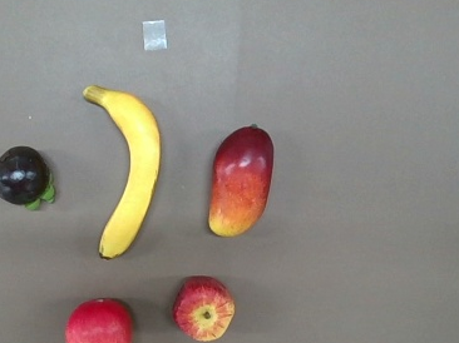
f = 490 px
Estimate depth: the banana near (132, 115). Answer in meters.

0.506 meters

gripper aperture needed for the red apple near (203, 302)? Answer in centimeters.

6.3 centimeters

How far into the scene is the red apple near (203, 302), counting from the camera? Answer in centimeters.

51.4 centimeters

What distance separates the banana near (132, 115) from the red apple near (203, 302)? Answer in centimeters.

21.0 centimeters

